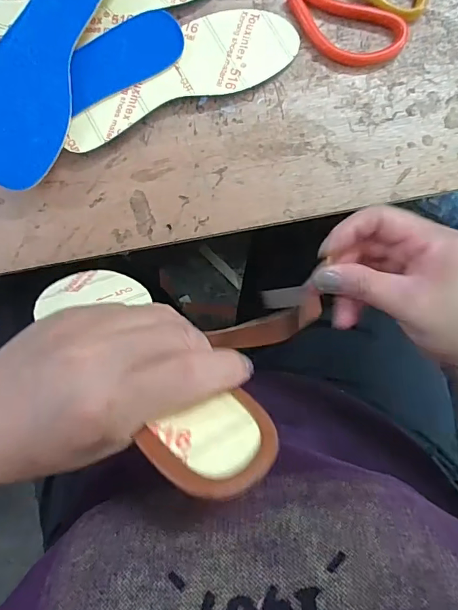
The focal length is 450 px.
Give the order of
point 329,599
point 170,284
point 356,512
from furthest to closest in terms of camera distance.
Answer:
point 170,284, point 356,512, point 329,599

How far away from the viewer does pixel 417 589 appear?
0.20m

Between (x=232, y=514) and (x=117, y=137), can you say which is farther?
(x=117, y=137)

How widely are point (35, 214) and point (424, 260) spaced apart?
29.9 cm

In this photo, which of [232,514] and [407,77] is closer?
[232,514]

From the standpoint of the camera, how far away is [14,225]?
36.3 cm

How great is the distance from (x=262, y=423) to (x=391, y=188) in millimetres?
246

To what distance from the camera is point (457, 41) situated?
36.3 cm

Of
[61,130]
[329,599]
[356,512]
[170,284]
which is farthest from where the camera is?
[170,284]

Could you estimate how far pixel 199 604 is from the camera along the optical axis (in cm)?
19.9

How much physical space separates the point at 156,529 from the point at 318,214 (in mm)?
253

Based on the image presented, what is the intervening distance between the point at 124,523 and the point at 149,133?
0.941ft

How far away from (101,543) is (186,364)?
92 millimetres

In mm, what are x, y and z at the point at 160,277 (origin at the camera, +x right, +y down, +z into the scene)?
(-165, -70, 1060)

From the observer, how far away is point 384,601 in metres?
0.19

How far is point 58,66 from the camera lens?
332mm

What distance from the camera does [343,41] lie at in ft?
1.19

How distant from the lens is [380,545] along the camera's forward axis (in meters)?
0.21

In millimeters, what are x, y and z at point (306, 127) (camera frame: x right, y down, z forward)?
(65, -149, 364)

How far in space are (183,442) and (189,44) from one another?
0.32 m

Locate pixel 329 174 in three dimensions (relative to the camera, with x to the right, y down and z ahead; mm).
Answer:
(81, -109, 363)

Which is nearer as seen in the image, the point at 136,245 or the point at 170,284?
the point at 136,245

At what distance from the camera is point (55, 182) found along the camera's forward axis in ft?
1.19
